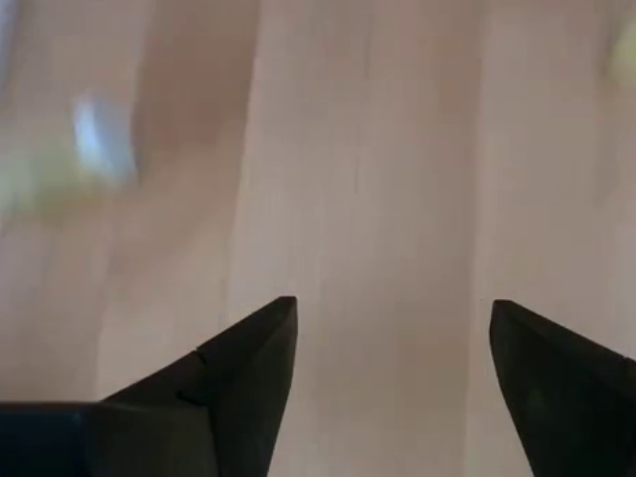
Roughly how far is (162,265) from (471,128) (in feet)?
0.44

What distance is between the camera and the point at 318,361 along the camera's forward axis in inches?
6.60

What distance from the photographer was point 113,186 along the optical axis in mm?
189

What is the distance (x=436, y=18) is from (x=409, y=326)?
0.13m

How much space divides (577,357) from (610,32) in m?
0.17

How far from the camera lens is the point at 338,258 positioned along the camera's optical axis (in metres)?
0.17

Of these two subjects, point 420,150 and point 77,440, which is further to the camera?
point 420,150

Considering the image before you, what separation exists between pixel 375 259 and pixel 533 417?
9.7 cm

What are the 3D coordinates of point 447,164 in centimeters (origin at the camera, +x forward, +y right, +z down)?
(17.6, 5.2, -3.0)

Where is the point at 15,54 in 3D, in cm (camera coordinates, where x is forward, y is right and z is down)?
(20.5, -13.1, -8.0)

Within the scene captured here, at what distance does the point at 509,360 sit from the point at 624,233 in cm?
11.1

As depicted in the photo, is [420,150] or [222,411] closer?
[222,411]

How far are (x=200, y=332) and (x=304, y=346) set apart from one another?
4.0 centimetres

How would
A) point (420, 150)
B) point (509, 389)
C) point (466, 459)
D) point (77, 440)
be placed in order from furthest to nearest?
1. point (420, 150)
2. point (466, 459)
3. point (509, 389)
4. point (77, 440)

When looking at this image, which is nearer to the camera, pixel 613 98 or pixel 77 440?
pixel 77 440

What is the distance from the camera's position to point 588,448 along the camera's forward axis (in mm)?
64

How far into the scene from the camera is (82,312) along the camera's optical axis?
0.594 ft

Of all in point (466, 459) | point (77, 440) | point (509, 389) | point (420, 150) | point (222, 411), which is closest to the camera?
point (77, 440)

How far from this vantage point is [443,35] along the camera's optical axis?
186mm

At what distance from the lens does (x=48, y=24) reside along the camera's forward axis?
0.677 ft

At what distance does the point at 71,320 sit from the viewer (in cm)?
18.1

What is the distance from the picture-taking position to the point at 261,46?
0.19 metres

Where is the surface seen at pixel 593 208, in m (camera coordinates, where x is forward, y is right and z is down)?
(0.166, 0.108, -0.012)
